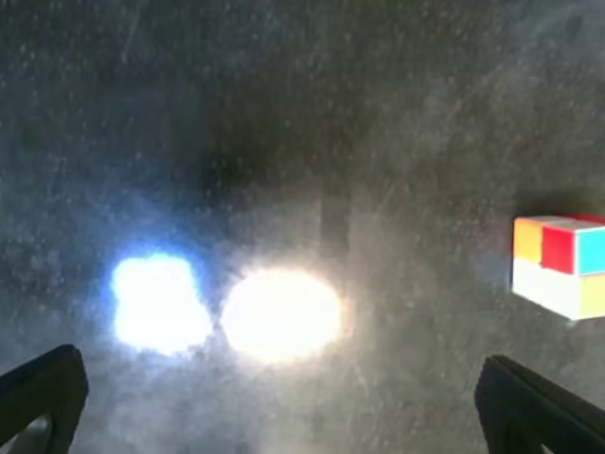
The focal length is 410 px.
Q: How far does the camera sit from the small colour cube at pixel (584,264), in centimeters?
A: Its depth is about 23 cm.
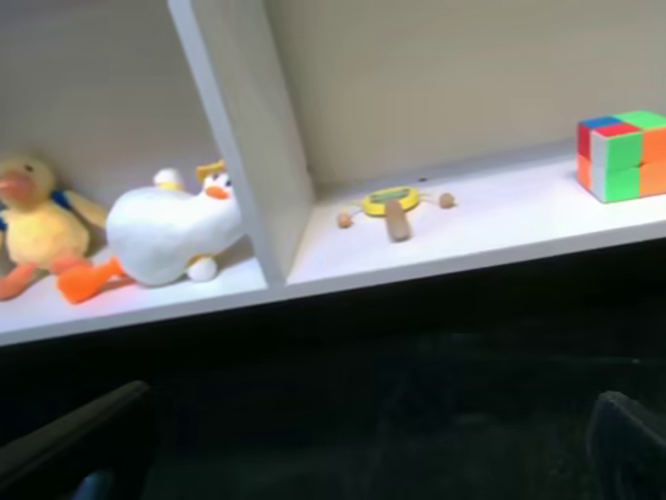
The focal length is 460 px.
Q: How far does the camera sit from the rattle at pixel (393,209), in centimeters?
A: Its depth is about 37 cm.
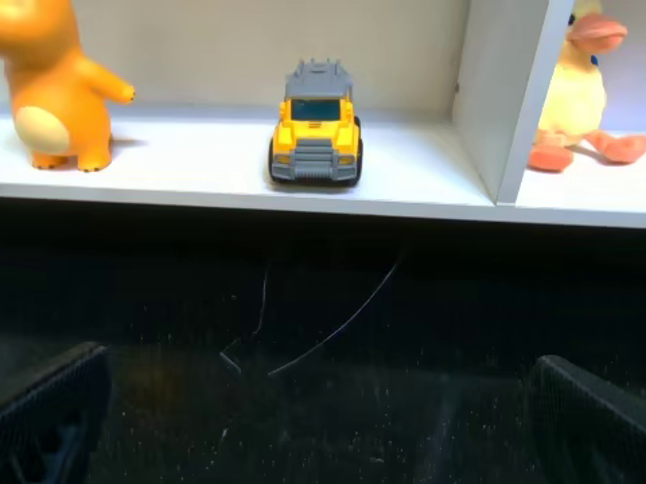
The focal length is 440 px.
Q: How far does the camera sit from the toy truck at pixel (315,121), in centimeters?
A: Its depth is about 28 cm.
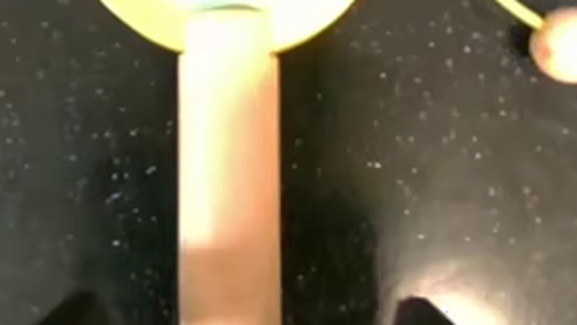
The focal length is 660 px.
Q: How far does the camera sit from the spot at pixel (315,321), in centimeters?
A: Its depth is about 11 cm.
